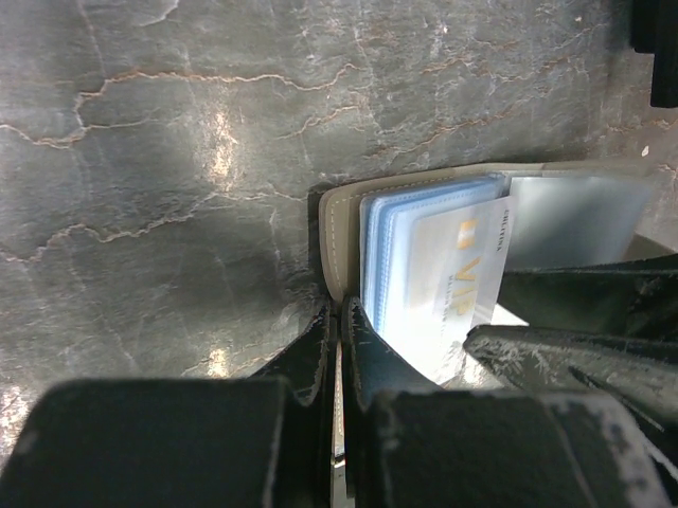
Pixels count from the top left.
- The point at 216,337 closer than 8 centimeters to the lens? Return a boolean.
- false
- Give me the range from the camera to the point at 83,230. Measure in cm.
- 10.0 centimeters
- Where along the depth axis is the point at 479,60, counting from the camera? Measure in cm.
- 14.4 centimeters
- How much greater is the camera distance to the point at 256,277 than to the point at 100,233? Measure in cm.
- 2.9 centimeters
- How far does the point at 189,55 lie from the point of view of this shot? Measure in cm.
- 9.7 centimeters
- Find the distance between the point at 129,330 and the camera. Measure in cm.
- 11.6 centimeters
